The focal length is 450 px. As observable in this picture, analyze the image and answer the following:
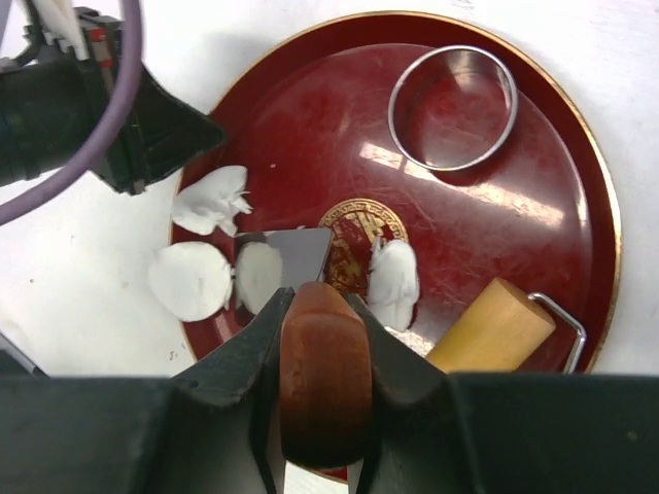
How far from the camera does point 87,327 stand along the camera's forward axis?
43.4cm

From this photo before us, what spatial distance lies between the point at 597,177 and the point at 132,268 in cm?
36.9

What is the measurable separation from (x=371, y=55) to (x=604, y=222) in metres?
0.18

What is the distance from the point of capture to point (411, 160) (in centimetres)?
28.1

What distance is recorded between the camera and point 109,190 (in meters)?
0.42

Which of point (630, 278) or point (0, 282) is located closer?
point (630, 278)

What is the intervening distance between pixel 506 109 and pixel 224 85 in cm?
21.7

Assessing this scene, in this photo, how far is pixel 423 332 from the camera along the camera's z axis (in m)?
0.28

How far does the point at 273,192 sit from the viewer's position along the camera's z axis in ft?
1.10

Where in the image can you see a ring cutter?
(453, 166)

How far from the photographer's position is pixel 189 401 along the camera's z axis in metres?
0.04

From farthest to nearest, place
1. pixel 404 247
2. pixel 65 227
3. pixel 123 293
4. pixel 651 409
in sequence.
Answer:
pixel 65 227
pixel 123 293
pixel 404 247
pixel 651 409

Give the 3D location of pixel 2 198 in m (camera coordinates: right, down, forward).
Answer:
(-0.368, -0.055, 0.495)

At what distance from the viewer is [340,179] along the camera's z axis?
312 millimetres

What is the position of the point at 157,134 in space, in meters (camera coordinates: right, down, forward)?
(-0.112, -0.073, 0.289)

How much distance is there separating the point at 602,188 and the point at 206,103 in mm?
293

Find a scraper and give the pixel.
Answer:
[301, 254]

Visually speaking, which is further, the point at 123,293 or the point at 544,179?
the point at 123,293

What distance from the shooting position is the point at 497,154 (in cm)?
26.5
